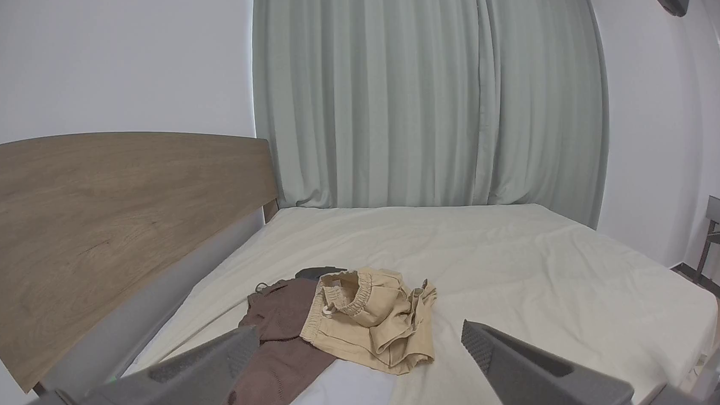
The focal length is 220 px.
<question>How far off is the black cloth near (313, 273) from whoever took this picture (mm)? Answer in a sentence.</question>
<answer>The distance from the camera to the black cloth near (313, 273) comes out to 609 millimeters.</answer>
